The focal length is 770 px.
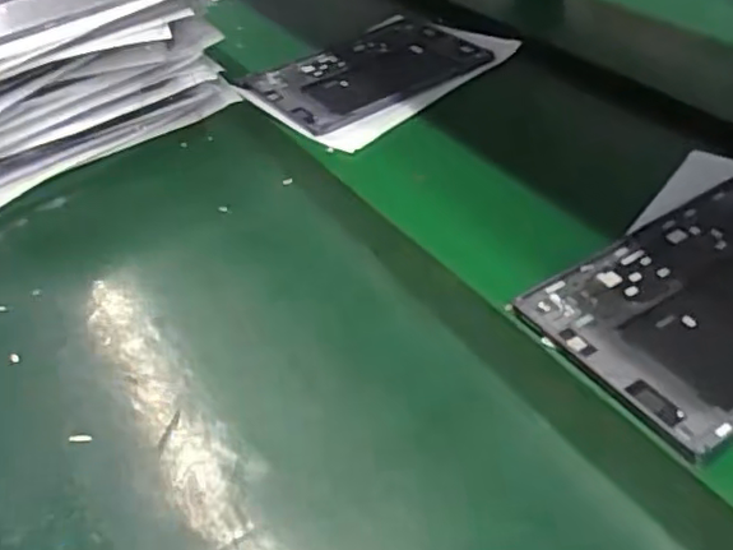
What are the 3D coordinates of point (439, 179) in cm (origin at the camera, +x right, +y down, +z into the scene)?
(6.7, -8.8, 69.8)

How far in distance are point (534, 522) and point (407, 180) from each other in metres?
0.352

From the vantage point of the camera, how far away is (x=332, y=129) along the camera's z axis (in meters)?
0.794

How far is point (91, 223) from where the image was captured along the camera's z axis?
759mm

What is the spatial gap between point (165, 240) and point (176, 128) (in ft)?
0.560

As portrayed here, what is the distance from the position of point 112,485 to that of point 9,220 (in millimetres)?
387

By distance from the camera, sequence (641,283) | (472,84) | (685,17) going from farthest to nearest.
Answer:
(685,17)
(472,84)
(641,283)

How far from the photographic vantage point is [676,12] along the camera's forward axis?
103.8 cm

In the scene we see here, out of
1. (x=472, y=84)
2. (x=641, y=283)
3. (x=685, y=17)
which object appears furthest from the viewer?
(x=685, y=17)

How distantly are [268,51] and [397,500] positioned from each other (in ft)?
2.197

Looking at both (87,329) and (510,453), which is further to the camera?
(87,329)

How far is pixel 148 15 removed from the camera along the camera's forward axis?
731 mm

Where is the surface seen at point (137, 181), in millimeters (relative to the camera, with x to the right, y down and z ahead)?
(-236, -96, 781)

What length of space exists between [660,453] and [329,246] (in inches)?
11.85

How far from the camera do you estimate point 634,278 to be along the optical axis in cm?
58.5

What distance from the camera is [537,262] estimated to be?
0.606 meters

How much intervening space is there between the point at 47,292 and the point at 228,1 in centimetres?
66.0

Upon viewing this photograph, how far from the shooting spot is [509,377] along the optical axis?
0.519 meters

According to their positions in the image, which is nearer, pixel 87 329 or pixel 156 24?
pixel 87 329

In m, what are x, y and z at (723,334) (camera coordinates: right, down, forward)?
(0.245, 0.040, 0.533)

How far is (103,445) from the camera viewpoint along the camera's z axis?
523 mm

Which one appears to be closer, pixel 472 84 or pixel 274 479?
pixel 274 479

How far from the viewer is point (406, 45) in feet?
3.116
